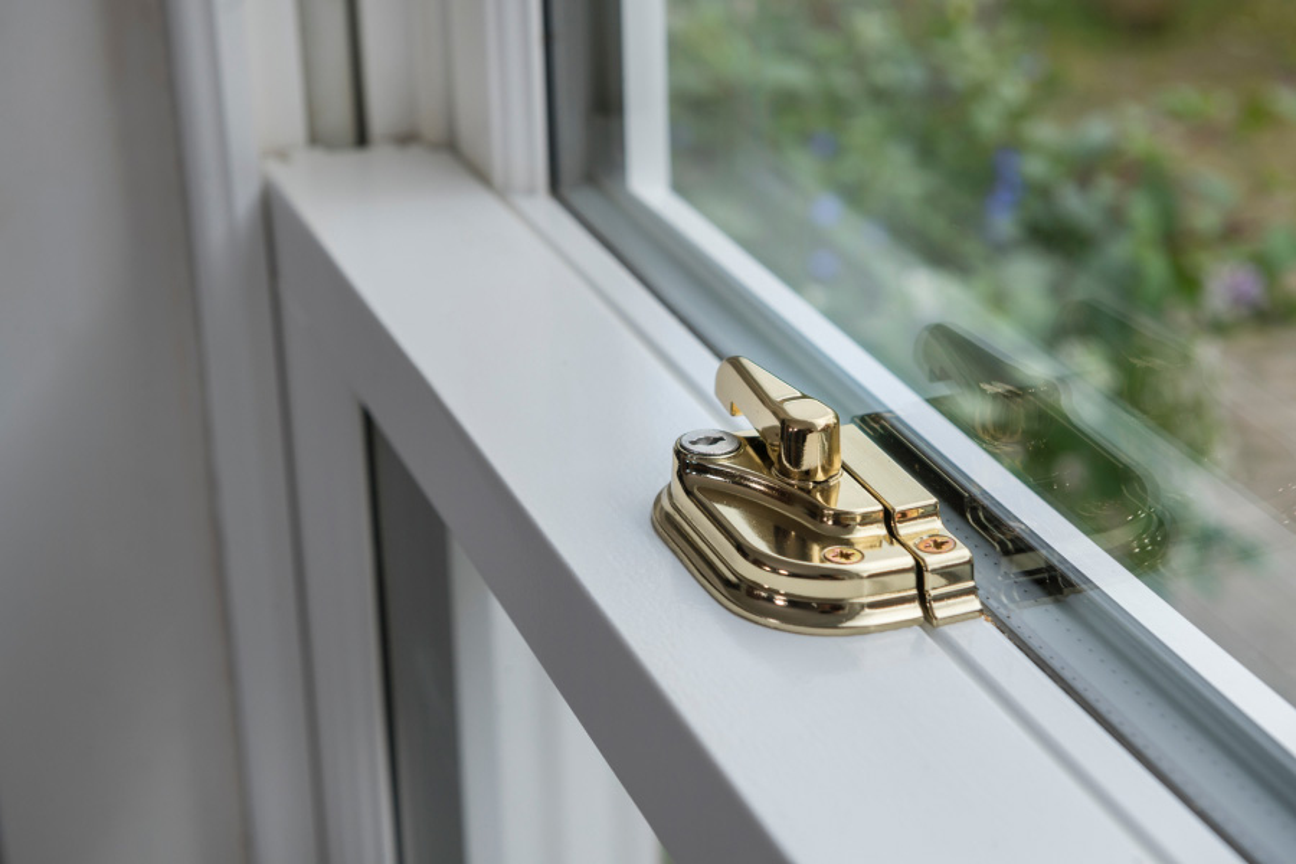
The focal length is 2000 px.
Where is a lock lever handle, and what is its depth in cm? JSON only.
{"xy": [784, 421], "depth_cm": 36.5}
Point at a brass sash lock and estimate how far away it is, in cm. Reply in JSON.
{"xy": [808, 519], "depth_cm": 36.7}
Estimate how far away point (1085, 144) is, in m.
0.395
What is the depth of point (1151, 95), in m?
0.366
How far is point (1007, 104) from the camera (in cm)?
41.6
